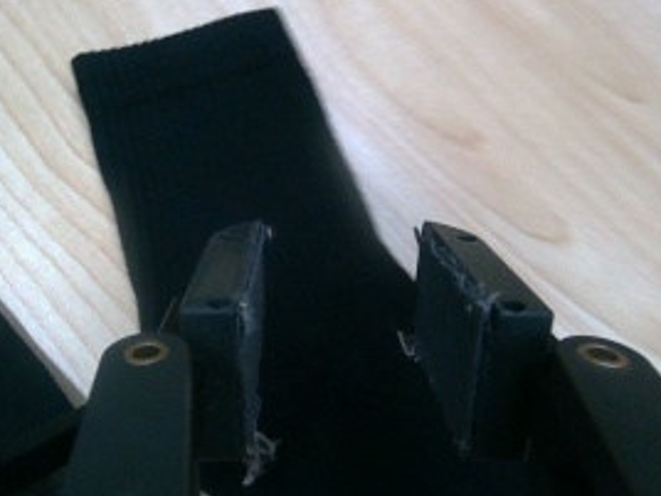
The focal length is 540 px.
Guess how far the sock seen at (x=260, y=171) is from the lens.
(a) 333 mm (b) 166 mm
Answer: b
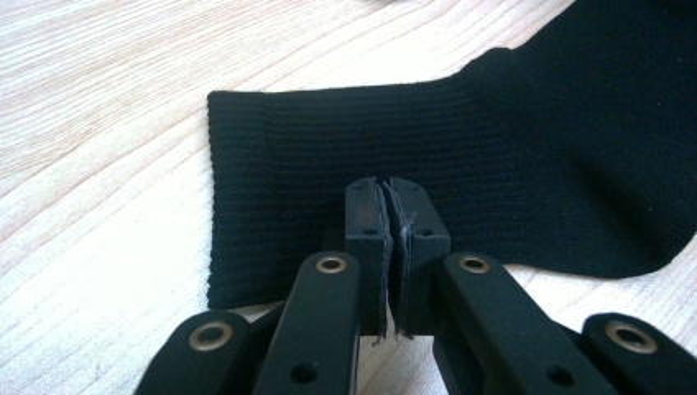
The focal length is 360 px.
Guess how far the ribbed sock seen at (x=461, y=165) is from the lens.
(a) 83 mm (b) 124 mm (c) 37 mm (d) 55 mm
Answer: b
